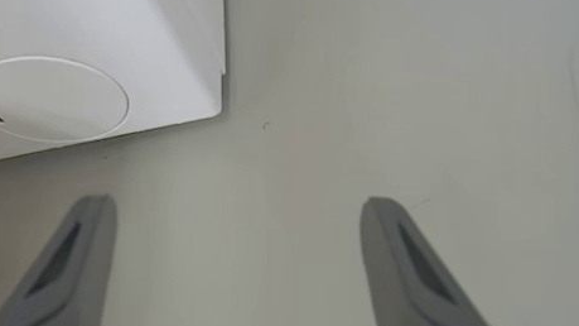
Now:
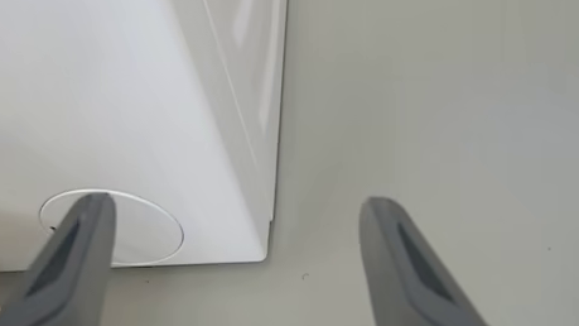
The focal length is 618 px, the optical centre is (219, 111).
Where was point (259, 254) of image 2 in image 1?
[213, 110]
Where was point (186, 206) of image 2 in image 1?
[123, 65]
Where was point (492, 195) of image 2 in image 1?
[455, 13]
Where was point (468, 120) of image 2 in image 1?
out of view
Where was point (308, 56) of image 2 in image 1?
out of view
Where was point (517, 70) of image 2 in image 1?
out of view
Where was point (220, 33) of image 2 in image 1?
out of view
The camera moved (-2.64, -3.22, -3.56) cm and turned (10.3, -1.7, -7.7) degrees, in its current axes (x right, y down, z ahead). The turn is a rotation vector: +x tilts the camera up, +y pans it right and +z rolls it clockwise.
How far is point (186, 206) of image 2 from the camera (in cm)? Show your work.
Same point in image 1: (123, 65)
Lens distortion: small
Without the rotation = (123, 65) rotated by (-10.3, 1.7, 7.7) degrees = (141, 165)
Parallax in x = 141 - 186 = -45 px
Pixels from centre = 141 - 219 = -78 px
Depth = (focal length * move right - pixels from centre * move ahead) / parallax = (618 * (-2.64) - (-78) * (-3.56)) / (-45) = (-1631.52 - 277.68) / (-45) = -1909.2 / (-45) = 42.4 cm
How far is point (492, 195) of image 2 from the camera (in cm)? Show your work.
Same point in image 1: (455, 13)
Lens distortion: small
Without the rotation = (455, 13) rotated by (-10.3, 1.7, 7.7) degrees = (478, 158)
Parallax in y = 158 - 195 = -37 px
Pixels from centre = 158 - 111 = 47 px
Depth = (focal length * move down - pixels from centre * move ahead) / parallax = (618 * (-3.22) - 47 * (-3.56)) / (-37) = (-1989.96 - (-167.32)) / (-37) = -1822.64 / (-37) = 49.3 cm
